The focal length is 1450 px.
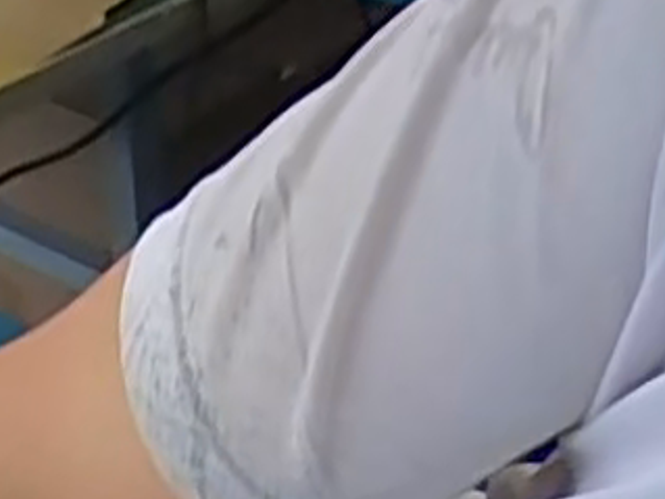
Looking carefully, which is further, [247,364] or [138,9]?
[138,9]

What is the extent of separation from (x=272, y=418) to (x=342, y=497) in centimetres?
2.2

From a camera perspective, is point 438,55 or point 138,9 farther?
point 138,9

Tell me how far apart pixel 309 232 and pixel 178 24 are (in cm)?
55.9

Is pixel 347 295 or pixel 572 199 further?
pixel 347 295

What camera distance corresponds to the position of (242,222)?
31.2cm

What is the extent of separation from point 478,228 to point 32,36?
1.799ft

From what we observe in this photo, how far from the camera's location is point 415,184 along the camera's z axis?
266mm

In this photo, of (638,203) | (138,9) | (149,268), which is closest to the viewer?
(638,203)

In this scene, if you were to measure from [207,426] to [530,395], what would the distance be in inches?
2.78

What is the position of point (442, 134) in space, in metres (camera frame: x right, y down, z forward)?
(0.020, -0.021, 0.264)

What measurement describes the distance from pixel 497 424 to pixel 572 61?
0.078 m

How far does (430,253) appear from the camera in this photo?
0.871ft

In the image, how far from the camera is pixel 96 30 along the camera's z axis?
2.509 ft

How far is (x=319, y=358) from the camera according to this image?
28.5cm

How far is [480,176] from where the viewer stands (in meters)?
0.258

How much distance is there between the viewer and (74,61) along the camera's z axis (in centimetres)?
76.6

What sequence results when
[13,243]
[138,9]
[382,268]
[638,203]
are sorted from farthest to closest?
[13,243] > [138,9] > [382,268] > [638,203]

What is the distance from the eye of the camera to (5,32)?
760mm

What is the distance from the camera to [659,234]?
242 millimetres

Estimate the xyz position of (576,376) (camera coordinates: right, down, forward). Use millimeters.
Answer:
(46, 24, 275)

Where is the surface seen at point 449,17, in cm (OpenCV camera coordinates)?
(2.2, -4.3, 27.3)
